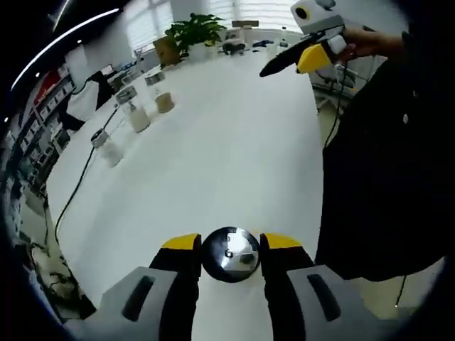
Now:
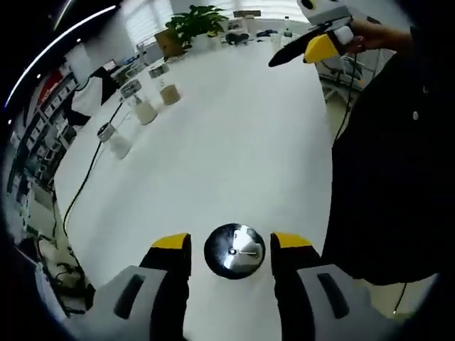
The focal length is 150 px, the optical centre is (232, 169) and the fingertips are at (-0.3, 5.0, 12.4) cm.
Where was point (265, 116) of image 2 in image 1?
[258, 124]
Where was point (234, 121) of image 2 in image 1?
[228, 129]
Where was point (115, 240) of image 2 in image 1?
[109, 249]
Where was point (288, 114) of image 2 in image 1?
[281, 122]
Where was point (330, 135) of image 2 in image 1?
[321, 142]
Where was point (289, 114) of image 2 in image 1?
[282, 123]
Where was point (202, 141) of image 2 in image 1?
[195, 148]
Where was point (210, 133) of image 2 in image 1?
[204, 140]
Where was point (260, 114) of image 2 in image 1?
[254, 122]
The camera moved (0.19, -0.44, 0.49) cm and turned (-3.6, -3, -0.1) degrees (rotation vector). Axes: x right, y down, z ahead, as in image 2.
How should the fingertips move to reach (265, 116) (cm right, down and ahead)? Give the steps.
Same point in image 1: (258, 124)
Lens distortion: small
With the camera's turn undone = (258, 124) rotated by (3.6, 3, 0.1) degrees = (267, 113)
Shift in y = 113 - 116 = -3 px, too small to triangulate
Depth by eye: about 29.2 cm
Right of the camera: about 6.8 cm
Down from the camera: about -11.1 cm
From the fingertips = (right, down, depth) - fingertips = (6.8, -11.1, 29.2) - (-0.3, 5.0, 12.4) = (7.1, -16.1, 16.8) cm
If I closed now, would that point be between the fingertips? no
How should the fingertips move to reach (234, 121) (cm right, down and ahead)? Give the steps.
Same point in image 1: (228, 129)
Lens distortion: small
With the camera's turn undone = (228, 129) rotated by (3.6, 3, 0.1) degrees = (236, 119)
Shift in x = 236 - 234 = 2 px, too small to triangulate
Depth by eye: about 29.4 cm
Right of the camera: about 0.5 cm
Down from the camera: about -9.7 cm
From the fingertips = (right, down, depth) - fingertips = (0.5, -9.7, 29.4) - (-0.3, 5.0, 12.4) = (0.8, -14.7, 17.0) cm
If I closed now, would that point be between the fingertips? no
